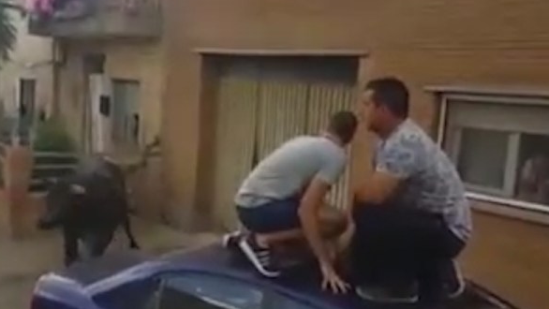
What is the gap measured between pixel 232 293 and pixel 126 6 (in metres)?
9.74

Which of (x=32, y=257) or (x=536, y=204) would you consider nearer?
(x=536, y=204)

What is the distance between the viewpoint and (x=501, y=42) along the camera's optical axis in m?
7.51

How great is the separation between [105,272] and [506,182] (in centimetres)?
398

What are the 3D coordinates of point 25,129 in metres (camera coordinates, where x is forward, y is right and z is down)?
(14.69, -4.03, -0.40)

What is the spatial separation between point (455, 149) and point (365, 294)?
4.48m

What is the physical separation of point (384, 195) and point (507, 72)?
3.57 m

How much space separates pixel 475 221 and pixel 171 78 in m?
6.39

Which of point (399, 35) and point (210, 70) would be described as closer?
point (399, 35)

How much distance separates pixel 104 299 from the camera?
4.73 m

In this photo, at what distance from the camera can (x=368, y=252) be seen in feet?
13.4

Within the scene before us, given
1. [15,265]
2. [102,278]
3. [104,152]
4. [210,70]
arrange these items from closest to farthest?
1. [102,278]
2. [15,265]
3. [210,70]
4. [104,152]

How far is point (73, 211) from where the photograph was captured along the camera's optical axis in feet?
29.5

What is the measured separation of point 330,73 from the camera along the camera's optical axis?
10161mm

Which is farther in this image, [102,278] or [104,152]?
[104,152]

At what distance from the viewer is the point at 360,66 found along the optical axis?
9319 millimetres

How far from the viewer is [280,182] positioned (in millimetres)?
4852

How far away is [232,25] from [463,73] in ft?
14.6

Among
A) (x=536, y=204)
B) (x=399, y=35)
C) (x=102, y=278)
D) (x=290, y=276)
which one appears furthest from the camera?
(x=399, y=35)

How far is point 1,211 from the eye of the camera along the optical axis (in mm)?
12570

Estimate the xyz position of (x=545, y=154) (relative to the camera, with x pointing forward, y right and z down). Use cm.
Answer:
(731, 221, 0)

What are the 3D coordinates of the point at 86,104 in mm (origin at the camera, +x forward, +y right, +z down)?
(16077, -3332, -890)

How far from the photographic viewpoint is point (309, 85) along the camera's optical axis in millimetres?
10579
